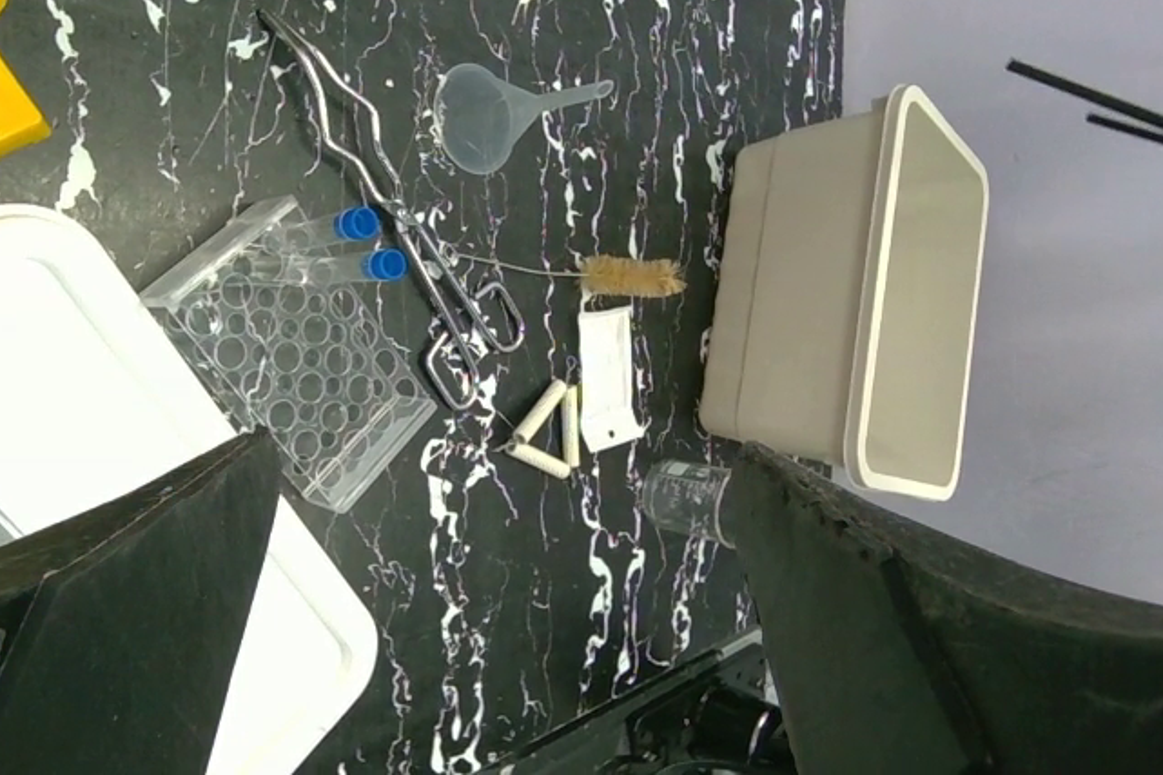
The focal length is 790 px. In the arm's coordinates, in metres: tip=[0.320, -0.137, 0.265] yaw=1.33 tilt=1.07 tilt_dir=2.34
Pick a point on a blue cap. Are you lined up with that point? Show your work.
Blue cap: pixel (381, 262)
Spot straight below the gripper: (95, 373)
Error right in the picture ≈ 0.086 m
Error up in the picture ≈ 0.045 m
Picture right, in the arm's axes = (cos(yaw), sin(yaw)) = (cos(1.33), sin(1.33)) = (0.238, 0.971)
Picture up, in the arm's axes = (-sin(yaw), cos(yaw)) = (-0.971, 0.238)
Move = error right * picture right + error up * picture up = 0.086 * (0.238, 0.971) + 0.045 * (-0.971, 0.238) = (-0.023, 0.094) m
Goal = tip + move = (0.320, -0.137) + (-0.023, 0.094) = (0.297, -0.043) m
Distance to move = sqrt((-0.023)^2 + 0.094^2) = 0.097 m
Lined up (within 0.02 m)? 0.097 >= 0.02, so no
